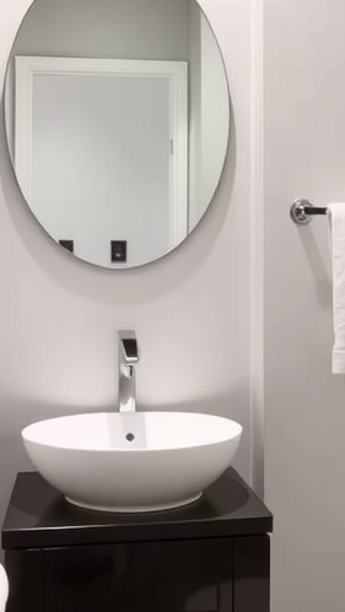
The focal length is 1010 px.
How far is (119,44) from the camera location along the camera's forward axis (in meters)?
2.48

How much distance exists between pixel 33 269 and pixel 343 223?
74cm

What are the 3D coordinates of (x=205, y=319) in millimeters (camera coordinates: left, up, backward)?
(-82, -34, -2501)

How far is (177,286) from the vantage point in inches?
98.2

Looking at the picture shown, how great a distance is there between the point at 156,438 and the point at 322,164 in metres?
0.76

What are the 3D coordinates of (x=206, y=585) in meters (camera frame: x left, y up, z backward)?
(-0.07, -0.55, -1.98)

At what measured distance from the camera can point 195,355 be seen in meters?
2.50

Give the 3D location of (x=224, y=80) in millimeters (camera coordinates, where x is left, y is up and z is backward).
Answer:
(-127, 554, -2489)

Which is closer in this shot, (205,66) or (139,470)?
(139,470)

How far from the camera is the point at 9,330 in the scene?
243 centimetres

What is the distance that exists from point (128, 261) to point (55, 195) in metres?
0.23

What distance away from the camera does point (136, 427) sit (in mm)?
2376

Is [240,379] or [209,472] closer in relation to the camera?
[209,472]

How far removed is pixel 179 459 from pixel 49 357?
0.62 meters

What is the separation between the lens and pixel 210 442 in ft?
6.65

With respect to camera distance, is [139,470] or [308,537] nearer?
[139,470]

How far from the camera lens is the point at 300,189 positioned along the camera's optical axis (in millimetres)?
2400

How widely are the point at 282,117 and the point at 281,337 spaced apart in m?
0.52

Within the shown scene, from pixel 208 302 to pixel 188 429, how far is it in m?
0.33

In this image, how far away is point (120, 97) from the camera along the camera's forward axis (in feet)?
8.17

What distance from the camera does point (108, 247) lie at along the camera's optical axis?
97.5 inches
